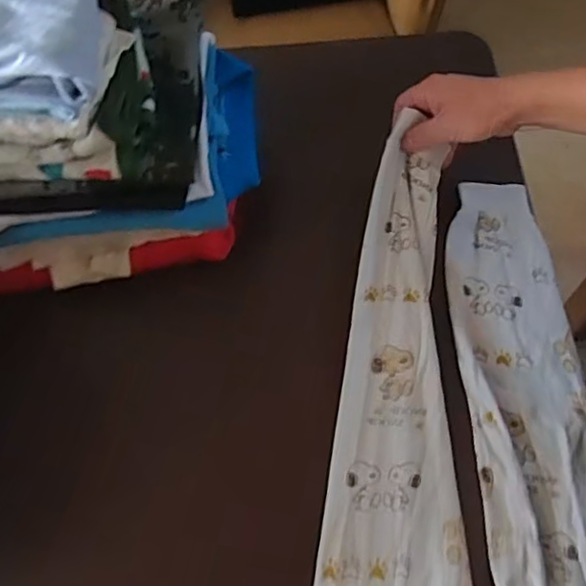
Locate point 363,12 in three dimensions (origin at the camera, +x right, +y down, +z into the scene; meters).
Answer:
(0.155, -0.607, 1.223)

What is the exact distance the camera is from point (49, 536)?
2.730ft

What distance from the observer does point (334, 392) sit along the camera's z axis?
98.1cm

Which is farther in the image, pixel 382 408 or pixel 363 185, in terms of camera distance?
pixel 363 185

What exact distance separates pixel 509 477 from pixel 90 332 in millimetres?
601

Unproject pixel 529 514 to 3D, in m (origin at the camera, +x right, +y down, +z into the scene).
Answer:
(0.218, 0.194, 0.575)

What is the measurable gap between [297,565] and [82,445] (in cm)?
32.9

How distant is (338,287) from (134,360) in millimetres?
316

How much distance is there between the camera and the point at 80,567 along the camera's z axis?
82.7 cm

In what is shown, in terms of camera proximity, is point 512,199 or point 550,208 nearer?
point 512,199

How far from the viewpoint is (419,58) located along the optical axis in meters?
0.77

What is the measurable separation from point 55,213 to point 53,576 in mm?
455

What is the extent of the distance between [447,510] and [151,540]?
0.44 metres

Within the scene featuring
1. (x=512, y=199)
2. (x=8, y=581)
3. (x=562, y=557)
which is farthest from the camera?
(x=8, y=581)

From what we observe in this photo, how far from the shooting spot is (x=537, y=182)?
1645mm

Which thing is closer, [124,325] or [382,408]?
[382,408]

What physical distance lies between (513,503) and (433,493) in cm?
7.4

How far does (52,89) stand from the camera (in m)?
0.43

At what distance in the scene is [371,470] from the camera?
61.5 cm

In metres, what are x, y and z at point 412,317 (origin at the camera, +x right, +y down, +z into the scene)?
(0.126, 0.021, 0.627)

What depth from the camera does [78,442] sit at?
2.950 feet

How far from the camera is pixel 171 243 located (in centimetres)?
65.7

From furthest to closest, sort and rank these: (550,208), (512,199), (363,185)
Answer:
(550,208) > (363,185) > (512,199)
